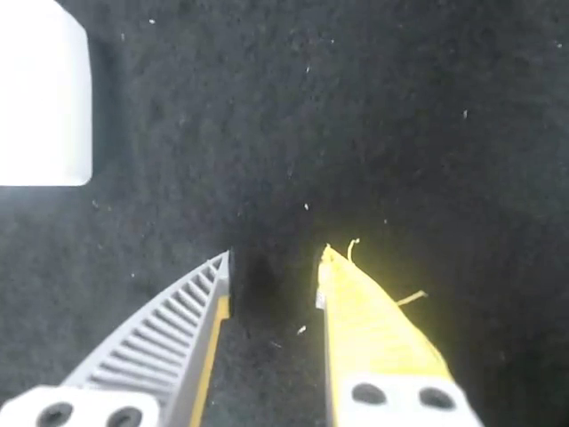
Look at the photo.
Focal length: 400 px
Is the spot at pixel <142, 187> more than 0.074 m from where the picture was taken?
yes
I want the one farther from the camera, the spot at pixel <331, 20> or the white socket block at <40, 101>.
the spot at pixel <331, 20>
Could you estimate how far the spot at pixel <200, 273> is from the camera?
0.111 m
